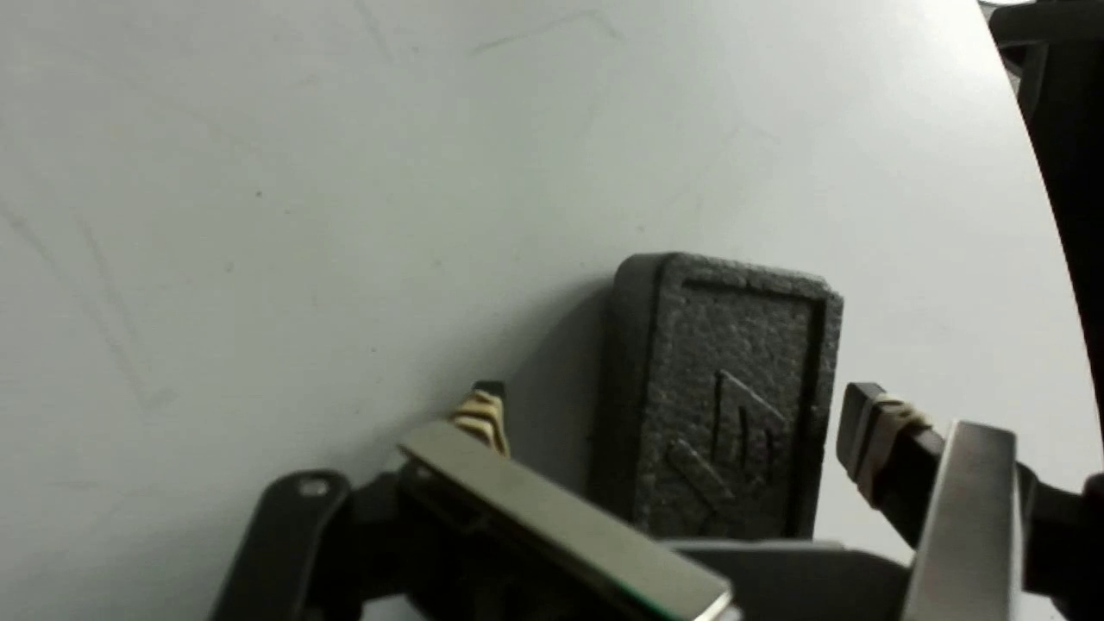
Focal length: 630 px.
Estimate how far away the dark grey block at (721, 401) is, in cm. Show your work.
Actual size: about 5.5 cm
Endpoints: (602, 386), (828, 415)
Size in the image = sqrt((828 - 602)^2 + (415 - 386)^2) = 228 px
Depth = focal length * actual size / size in the image = 630 * 5.5 / 228 = 15.2 cm
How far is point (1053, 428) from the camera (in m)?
0.21
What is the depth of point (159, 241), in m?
0.14
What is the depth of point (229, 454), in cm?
15.1
